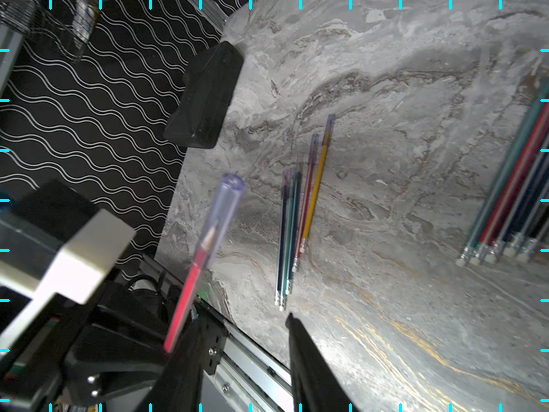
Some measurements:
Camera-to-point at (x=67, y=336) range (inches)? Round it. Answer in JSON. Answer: {"value_in": 5}
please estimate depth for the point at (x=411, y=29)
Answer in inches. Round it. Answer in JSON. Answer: {"value_in": 13}
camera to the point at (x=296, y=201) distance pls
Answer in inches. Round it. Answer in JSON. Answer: {"value_in": 14}
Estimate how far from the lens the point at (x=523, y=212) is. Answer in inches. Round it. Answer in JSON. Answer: {"value_in": 9}
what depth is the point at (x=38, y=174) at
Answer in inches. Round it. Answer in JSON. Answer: {"value_in": 17}
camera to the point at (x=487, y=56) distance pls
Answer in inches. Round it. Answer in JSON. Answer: {"value_in": 10}
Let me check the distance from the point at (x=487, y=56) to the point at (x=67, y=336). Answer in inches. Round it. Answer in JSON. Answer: {"value_in": 17}
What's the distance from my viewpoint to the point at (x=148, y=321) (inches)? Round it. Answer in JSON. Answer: {"value_in": 6}
